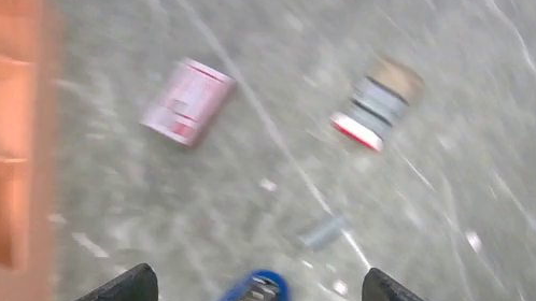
how far is the white-and-red box @ <179, 116> off the gripper centerline, left or right?
7.4 centimeters left.

How far does the TCP still need to travel forward to reach the level of the white-and-red box @ <179, 116>?
Approximately 21.4 centimeters.

